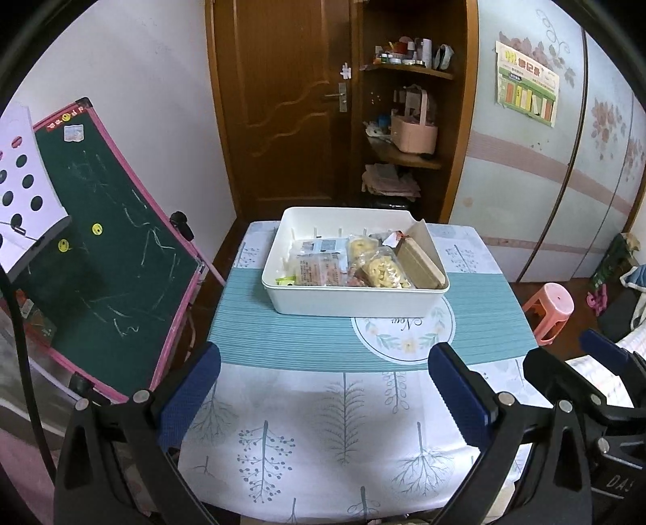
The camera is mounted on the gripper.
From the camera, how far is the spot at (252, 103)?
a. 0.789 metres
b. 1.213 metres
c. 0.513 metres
b

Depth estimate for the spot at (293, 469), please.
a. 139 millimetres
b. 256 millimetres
b

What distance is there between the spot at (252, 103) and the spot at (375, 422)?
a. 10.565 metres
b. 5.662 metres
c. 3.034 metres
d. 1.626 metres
d

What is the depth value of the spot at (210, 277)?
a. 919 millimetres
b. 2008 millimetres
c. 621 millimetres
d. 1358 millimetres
d

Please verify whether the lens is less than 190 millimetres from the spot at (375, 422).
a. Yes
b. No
b

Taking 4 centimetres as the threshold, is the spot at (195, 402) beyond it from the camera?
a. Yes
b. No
a

